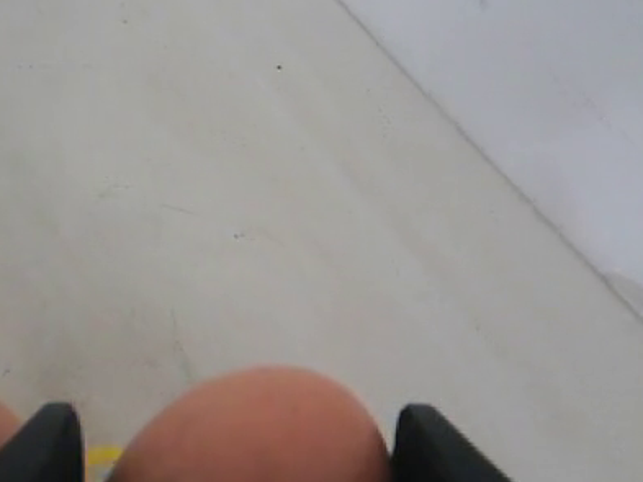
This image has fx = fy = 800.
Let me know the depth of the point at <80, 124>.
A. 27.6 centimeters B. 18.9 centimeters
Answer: A
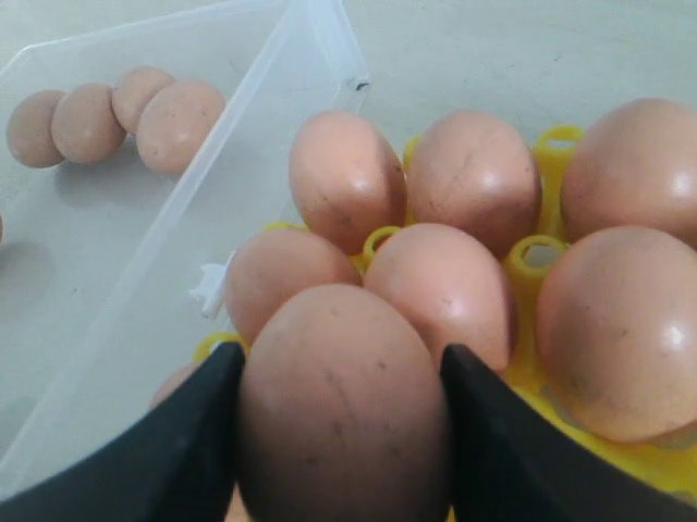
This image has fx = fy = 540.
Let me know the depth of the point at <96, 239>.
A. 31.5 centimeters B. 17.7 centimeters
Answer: A
